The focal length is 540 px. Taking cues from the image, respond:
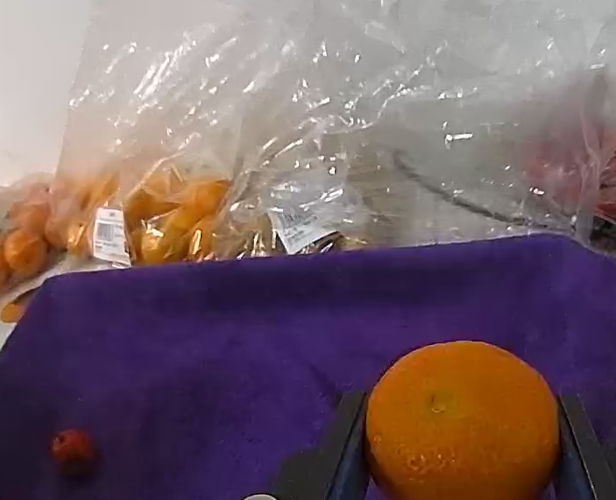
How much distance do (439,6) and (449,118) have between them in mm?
56

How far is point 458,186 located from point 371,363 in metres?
0.10

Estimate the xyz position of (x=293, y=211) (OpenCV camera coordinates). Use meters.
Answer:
(-0.009, -0.022, 0.313)

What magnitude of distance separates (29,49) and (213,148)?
230 mm

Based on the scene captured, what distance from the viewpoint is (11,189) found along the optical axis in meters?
0.42

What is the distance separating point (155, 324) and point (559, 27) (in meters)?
0.26

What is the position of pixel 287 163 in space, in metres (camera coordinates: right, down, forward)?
(-0.013, -0.049, 0.309)

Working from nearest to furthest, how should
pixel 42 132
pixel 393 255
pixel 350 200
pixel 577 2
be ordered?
pixel 577 2 < pixel 393 255 < pixel 350 200 < pixel 42 132

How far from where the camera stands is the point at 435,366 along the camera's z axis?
0.336 ft

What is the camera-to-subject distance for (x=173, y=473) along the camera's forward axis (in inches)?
9.26

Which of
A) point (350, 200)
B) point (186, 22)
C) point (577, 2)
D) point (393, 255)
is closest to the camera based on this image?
point (577, 2)

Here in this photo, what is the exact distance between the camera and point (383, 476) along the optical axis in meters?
0.10

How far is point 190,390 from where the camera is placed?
27.3cm

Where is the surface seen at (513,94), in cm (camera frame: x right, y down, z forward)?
(8.5, -6.8, 21.3)

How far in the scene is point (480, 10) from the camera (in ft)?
0.62

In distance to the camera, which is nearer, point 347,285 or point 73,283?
point 347,285

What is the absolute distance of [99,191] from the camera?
1.288 ft

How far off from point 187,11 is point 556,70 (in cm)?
22.9

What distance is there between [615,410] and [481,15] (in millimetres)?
159

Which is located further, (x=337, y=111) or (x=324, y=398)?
(x=337, y=111)

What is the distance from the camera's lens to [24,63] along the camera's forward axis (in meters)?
0.42

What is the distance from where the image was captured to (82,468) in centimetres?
24.4

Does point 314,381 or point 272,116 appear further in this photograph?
point 272,116
